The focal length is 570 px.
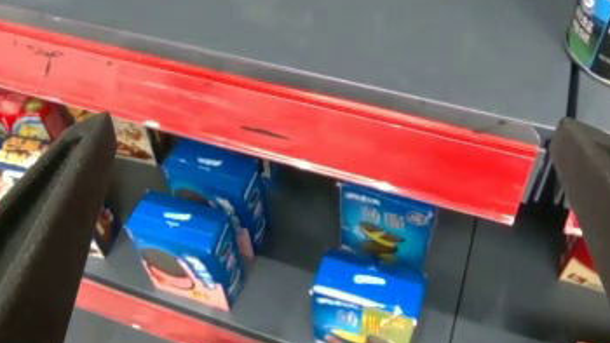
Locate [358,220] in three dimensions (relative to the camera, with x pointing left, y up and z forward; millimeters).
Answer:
(-55, -50, 590)

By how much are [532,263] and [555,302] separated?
46mm

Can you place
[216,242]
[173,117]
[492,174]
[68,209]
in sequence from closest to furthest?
[68,209] → [492,174] → [173,117] → [216,242]

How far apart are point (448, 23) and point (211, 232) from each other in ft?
1.054

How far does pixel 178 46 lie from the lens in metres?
0.294

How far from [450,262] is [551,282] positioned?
0.353 feet

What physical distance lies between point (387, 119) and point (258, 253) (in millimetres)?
402

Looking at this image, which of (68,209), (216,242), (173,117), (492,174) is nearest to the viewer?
(68,209)

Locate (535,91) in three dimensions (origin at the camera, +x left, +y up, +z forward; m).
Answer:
(-0.106, 0.037, 0.261)

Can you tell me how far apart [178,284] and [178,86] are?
0.338 meters

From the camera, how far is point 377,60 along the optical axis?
279mm

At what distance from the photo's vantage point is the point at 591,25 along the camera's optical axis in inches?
9.77

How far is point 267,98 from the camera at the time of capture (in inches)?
11.12

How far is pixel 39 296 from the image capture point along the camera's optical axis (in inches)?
3.29

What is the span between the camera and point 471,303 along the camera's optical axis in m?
0.609

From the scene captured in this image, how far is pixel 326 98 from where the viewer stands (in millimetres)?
274

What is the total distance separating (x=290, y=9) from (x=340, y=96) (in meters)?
0.065

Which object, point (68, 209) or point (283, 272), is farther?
point (283, 272)

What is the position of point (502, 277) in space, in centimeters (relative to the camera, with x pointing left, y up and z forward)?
(-21.5, -11.5, 62.5)

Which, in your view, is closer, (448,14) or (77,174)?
(77,174)

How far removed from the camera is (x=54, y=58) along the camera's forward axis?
12.36 inches

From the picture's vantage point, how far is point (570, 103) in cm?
25.7
